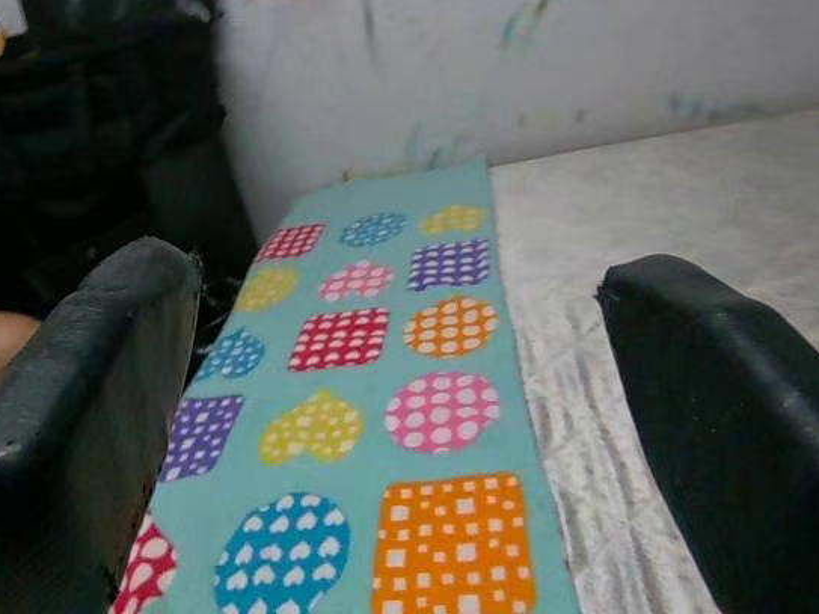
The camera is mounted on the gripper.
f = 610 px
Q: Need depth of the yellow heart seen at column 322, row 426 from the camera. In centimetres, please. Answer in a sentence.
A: In this image, the depth of the yellow heart seen at column 322, row 426 is roughly 70.4 centimetres.
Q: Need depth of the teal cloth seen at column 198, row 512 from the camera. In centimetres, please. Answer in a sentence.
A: In this image, the depth of the teal cloth seen at column 198, row 512 is roughly 63.3 centimetres.
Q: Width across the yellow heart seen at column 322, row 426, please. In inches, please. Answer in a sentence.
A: For the yellow heart seen at column 322, row 426, the width is 4.6 inches.
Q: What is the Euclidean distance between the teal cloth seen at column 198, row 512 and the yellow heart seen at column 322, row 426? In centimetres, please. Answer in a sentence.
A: The direct distance between the teal cloth seen at column 198, row 512 and the yellow heart seen at column 322, row 426 works out to 16.0 centimetres.
